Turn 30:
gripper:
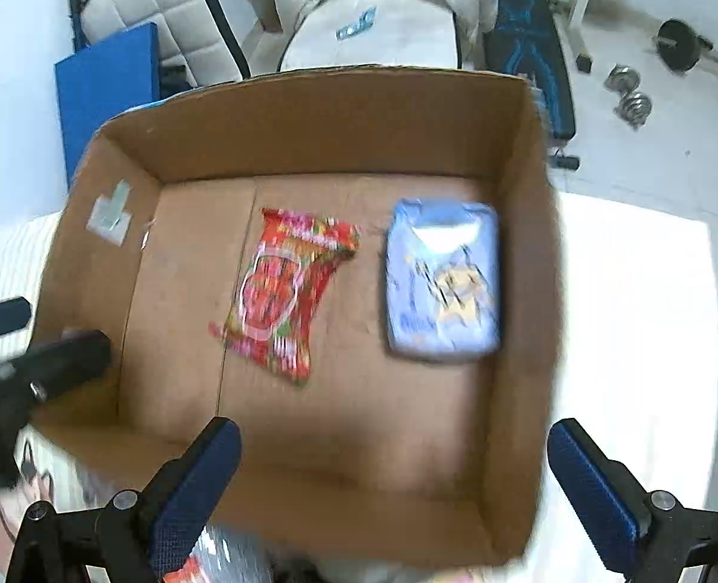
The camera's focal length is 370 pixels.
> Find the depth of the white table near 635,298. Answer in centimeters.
22.9
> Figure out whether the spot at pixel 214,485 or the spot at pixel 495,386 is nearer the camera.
spot at pixel 214,485
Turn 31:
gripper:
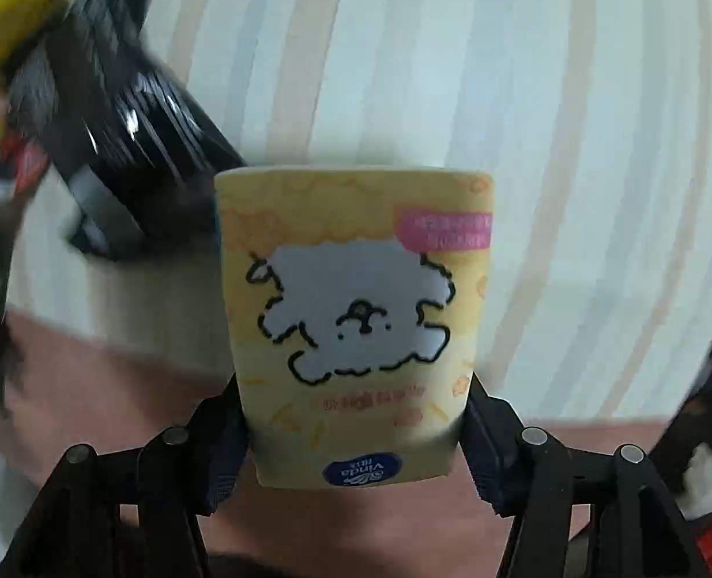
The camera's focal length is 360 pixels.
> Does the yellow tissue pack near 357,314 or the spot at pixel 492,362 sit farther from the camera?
spot at pixel 492,362
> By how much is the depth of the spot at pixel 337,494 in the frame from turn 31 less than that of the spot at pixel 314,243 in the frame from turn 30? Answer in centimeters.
7.8
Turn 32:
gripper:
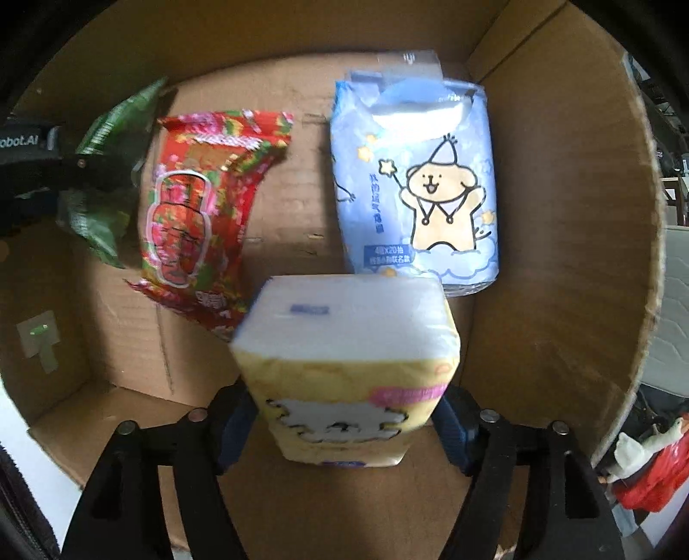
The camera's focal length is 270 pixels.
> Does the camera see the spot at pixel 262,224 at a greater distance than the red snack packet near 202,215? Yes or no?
Yes.
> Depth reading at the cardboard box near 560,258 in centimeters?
7.5
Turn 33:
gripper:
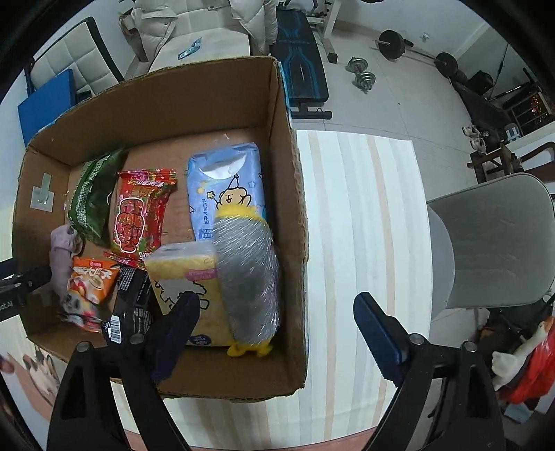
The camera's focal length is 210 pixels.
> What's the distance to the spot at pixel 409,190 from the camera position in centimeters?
25.0
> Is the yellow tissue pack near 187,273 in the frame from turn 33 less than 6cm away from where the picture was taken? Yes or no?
No.
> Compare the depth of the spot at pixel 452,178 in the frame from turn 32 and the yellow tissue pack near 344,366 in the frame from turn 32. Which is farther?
spot at pixel 452,178 in the frame from turn 32
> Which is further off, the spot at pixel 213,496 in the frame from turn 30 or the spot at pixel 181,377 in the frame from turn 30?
spot at pixel 181,377 in the frame from turn 30
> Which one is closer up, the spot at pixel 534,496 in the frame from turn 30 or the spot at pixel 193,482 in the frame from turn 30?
spot at pixel 193,482 in the frame from turn 30
